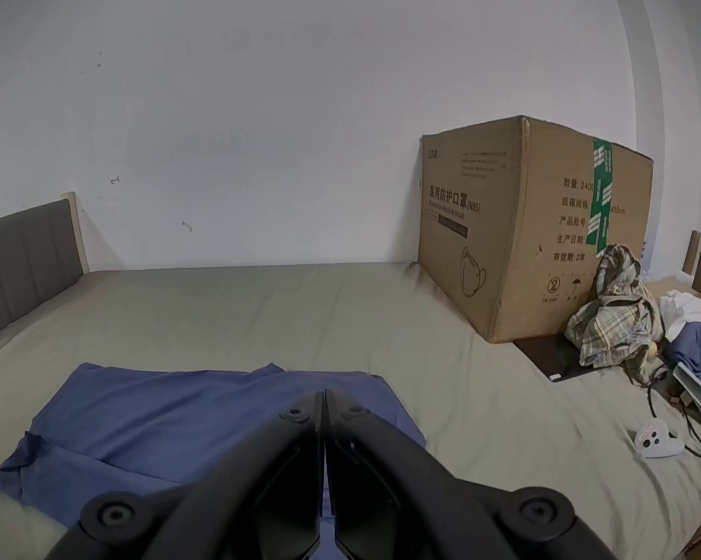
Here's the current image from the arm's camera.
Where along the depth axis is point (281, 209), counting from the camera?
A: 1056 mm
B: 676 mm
A: 1056 mm
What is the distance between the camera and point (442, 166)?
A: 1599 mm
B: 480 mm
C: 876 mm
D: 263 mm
C: 876 mm
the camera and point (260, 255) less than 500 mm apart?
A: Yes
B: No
B: No
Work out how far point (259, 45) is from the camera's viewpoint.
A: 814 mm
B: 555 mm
A: 814 mm
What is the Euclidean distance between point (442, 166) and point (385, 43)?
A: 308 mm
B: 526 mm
B: 526 mm
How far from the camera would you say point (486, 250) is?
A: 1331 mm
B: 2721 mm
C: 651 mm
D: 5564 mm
C: 651 mm
